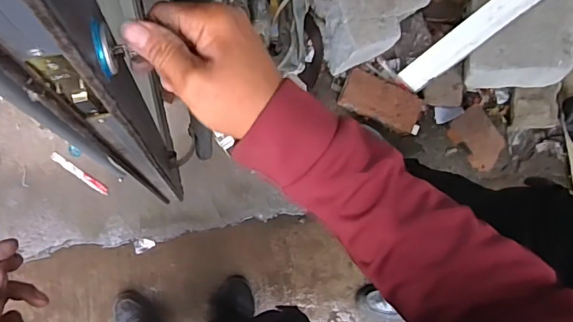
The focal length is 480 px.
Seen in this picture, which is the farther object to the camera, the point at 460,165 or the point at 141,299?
the point at 460,165

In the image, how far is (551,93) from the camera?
4.133ft

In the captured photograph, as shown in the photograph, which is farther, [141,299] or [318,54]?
[318,54]

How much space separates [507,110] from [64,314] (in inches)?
49.38

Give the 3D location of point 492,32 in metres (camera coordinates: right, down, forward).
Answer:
(0.465, -0.291, 1.142)

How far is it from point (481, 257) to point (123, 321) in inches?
38.16

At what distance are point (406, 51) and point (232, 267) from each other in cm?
72.9

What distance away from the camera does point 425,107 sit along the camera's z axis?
4.347ft

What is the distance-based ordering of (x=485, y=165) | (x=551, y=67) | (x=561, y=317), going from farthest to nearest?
(x=485, y=165) > (x=551, y=67) > (x=561, y=317)

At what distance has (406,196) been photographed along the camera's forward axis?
324 mm

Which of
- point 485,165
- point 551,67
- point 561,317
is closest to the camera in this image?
point 561,317

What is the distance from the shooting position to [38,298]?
36.8 centimetres

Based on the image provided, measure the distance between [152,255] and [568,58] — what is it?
3.519 ft

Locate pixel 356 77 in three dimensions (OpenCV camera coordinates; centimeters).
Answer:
(18.0, -21.7, 128.1)

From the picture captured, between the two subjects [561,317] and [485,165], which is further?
[485,165]

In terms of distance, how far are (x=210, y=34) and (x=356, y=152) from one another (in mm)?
122

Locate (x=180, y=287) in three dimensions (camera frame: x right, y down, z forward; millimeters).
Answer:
(-267, 318, 1171)

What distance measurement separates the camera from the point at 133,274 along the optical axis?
115.2cm

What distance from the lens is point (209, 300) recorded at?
1.172m

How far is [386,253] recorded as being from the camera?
32.5 cm

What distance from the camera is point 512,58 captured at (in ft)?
3.796

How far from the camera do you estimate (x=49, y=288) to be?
43.48 inches

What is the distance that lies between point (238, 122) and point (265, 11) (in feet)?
2.744
